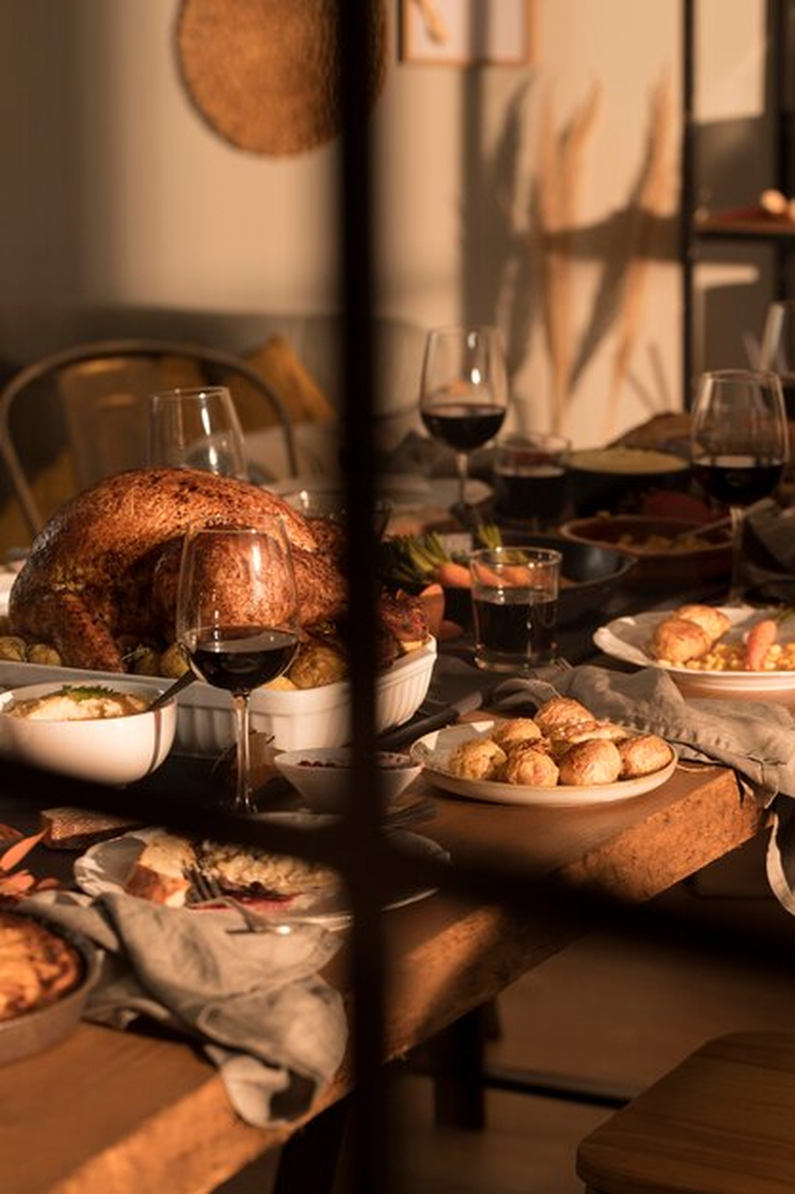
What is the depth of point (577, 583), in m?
2.269
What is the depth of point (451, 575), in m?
2.237
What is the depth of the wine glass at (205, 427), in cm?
237.1
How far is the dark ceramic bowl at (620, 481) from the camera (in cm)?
273.1
